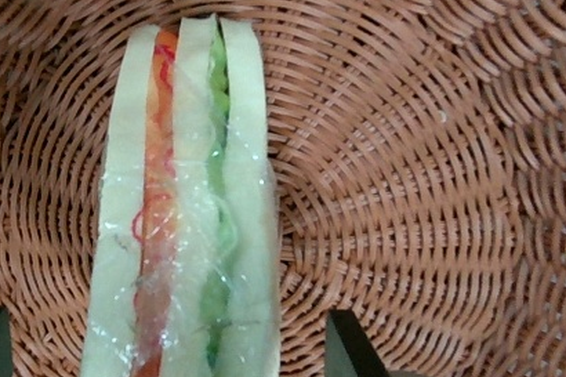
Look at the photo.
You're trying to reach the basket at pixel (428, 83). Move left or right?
right
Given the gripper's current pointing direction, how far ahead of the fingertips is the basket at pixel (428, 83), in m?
0.047 meters
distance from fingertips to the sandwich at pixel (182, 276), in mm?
32 millimeters
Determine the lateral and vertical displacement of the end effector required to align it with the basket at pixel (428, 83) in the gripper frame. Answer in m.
right: 0.093 meters; up: 0.068 meters
